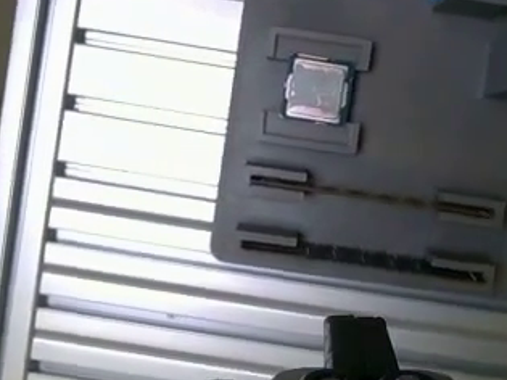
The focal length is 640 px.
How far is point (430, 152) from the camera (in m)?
0.364
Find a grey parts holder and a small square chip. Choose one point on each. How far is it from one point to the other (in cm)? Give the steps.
Grey parts holder: at (428, 189), depth ≈ 36.5 cm
Small square chip: at (317, 84), depth ≈ 35.1 cm
Offset across the image ≈ 8.6 cm
Depth offset = 36.5 - 35.1 = 1.4 cm
Total distance = sqrt(offset across the image^2 + depth offset^2) = sqrt(8.6^2 + 1.4^2) = 8.7 cm
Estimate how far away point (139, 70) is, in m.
0.369
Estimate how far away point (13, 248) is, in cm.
37.6
